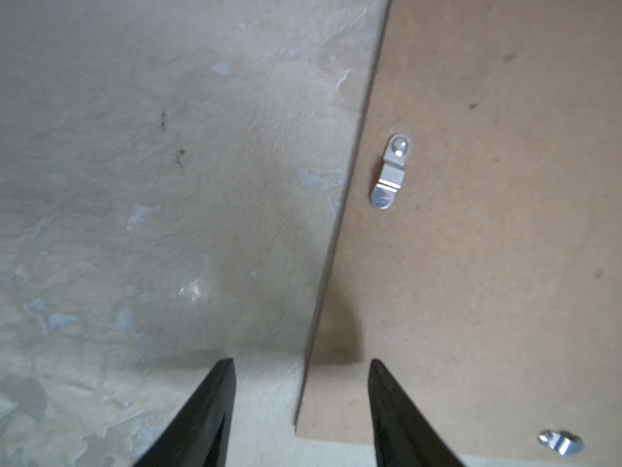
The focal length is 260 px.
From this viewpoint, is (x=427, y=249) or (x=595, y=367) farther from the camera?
(x=595, y=367)

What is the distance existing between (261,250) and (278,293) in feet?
0.055

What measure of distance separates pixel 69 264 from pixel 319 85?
0.337 ft

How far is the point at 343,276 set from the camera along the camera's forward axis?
0.099 metres

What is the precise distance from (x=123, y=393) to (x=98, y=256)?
0.053 meters

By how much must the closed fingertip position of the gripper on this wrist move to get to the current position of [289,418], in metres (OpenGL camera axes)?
(-0.004, -0.025, -0.016)

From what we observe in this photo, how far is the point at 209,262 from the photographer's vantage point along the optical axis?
9.3cm

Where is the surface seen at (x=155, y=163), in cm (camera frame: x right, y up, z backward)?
(-5.1, 2.2, -8.3)

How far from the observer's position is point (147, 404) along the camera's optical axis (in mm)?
103

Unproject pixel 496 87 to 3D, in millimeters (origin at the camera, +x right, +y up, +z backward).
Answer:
(62, 46, -89)

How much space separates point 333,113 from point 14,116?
10.0 cm

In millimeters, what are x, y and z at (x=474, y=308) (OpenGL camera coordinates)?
(65, -28, -109)

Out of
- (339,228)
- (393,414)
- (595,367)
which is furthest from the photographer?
(595,367)

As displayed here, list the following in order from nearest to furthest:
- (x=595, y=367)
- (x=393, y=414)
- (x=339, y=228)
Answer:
(x=393, y=414), (x=339, y=228), (x=595, y=367)

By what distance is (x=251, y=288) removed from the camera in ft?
0.317

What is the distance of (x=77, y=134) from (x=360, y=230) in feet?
0.320

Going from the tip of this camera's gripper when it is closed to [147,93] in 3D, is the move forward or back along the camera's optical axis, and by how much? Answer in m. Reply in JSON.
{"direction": "back", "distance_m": 0.017}

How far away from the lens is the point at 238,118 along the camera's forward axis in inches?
3.27

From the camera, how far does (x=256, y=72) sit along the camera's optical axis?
0.264 ft

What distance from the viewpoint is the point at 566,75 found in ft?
0.296

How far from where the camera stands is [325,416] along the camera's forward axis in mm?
113

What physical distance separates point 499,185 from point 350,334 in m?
0.076

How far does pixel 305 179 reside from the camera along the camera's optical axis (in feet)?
0.294

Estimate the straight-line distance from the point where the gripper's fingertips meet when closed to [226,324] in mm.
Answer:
32

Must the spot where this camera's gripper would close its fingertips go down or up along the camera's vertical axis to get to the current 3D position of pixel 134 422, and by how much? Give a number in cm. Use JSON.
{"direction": "down", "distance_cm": 2.3}

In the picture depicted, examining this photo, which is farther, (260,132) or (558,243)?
(558,243)

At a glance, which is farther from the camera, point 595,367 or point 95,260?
point 595,367
